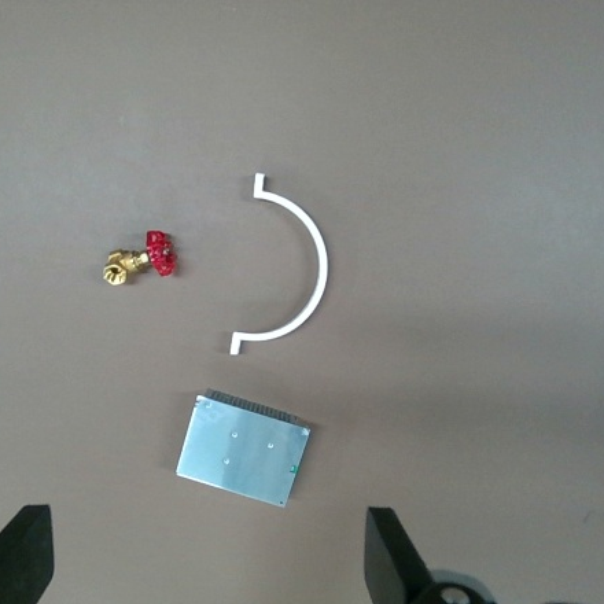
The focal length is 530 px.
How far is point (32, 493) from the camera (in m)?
0.662
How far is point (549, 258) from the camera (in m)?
0.574
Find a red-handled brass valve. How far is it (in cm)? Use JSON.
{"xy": [159, 254], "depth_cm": 56.2}
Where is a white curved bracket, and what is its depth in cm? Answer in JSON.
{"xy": [260, 192], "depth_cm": 56.7}
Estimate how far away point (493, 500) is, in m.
0.620
